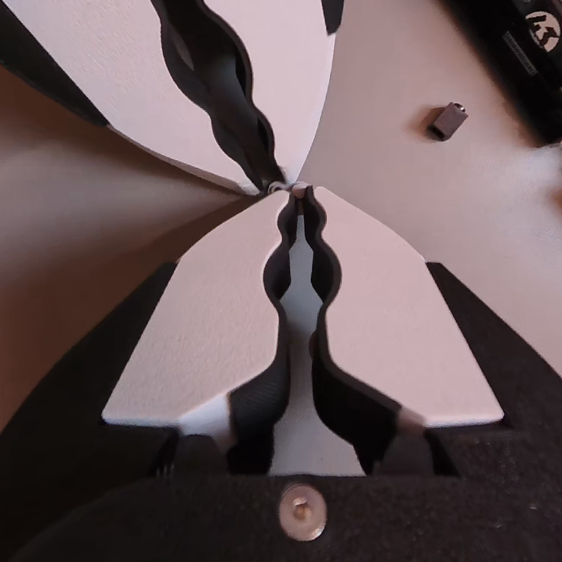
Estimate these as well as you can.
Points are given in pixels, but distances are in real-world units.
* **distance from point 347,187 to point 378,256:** 5.8cm
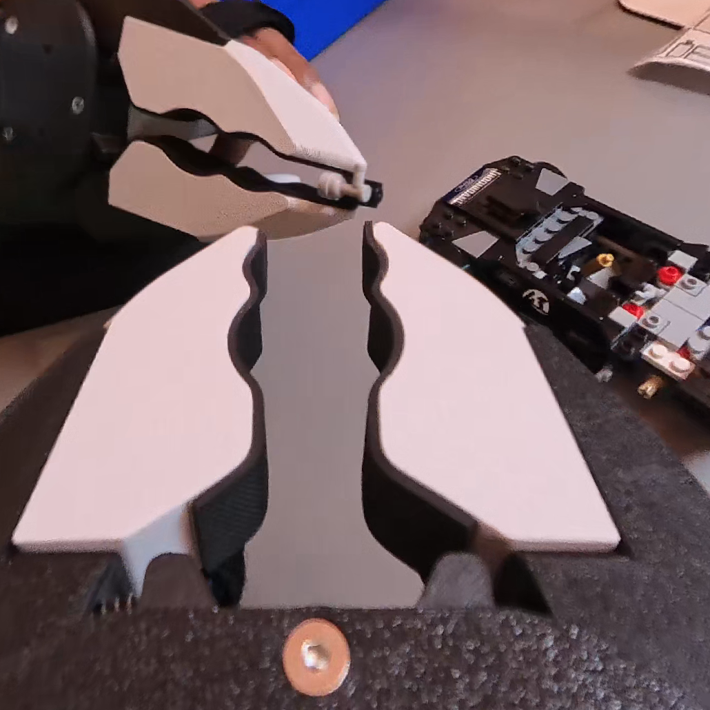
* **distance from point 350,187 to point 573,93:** 25.4cm
